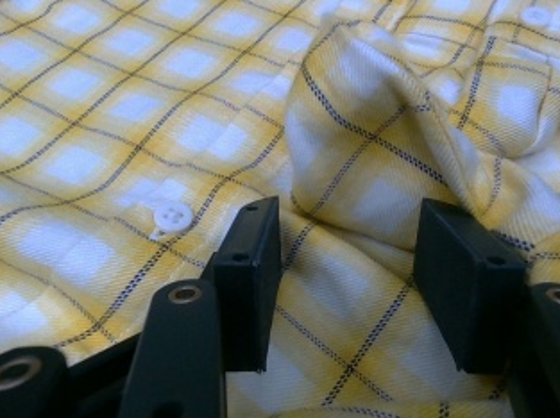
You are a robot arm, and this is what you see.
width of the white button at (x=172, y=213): 11 mm
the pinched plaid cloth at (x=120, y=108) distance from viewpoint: 138 mm
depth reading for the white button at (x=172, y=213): 113 mm
